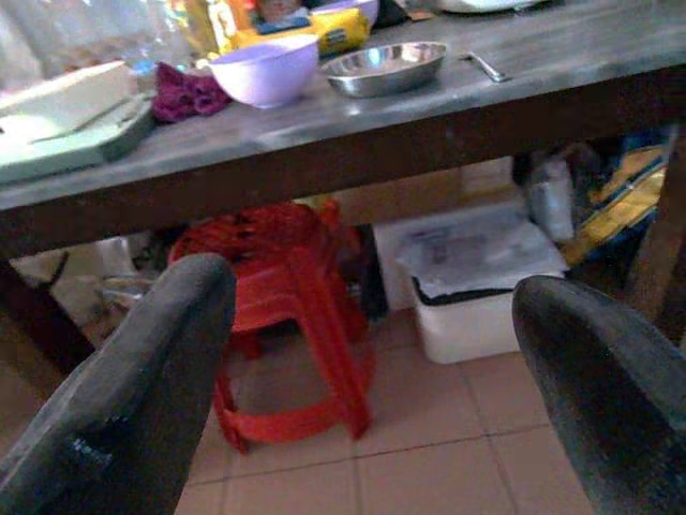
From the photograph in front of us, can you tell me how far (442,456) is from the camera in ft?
2.945

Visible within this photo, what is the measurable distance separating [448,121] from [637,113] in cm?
21.9

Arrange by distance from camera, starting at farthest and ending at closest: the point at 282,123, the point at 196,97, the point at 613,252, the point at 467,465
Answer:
the point at 613,252
the point at 467,465
the point at 196,97
the point at 282,123

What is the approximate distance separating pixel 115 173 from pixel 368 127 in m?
0.293

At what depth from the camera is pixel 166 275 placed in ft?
0.288

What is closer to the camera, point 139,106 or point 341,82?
point 341,82

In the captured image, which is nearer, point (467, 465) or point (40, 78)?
point (467, 465)

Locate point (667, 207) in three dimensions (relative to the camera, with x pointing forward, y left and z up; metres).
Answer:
(0.646, -0.481, 0.072)

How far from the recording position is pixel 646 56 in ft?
1.473

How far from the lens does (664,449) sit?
0.059 metres

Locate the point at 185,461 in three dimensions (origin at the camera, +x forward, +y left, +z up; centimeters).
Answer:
(7.5, 2.8, -3.6)

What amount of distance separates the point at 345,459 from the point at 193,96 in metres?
0.769

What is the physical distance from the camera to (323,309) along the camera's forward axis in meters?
0.809

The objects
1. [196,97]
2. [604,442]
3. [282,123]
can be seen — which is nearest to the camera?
[604,442]

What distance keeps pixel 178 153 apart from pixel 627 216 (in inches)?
35.19

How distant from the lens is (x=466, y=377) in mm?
1041

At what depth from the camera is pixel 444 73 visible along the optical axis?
0.537 m

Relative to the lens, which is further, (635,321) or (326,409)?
(326,409)

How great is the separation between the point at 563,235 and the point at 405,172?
0.661 m

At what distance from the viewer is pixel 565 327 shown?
82mm

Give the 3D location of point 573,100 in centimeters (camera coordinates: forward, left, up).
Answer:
(47.3, -25.0, 16.9)

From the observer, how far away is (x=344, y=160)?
0.504 meters

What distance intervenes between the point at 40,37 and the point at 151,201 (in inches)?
31.78
